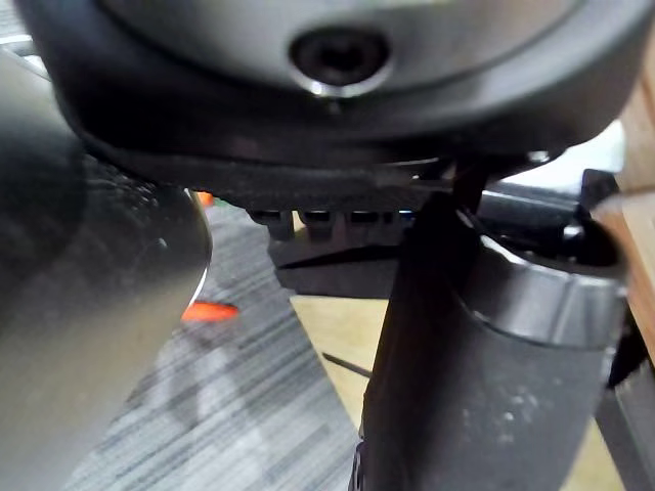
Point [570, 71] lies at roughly 1.5 inches from the camera.
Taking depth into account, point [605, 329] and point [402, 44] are 1.8 inches apart.
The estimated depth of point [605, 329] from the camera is 1.6 inches.
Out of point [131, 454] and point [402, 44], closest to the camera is point [402, 44].
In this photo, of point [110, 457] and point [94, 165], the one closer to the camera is point [94, 165].
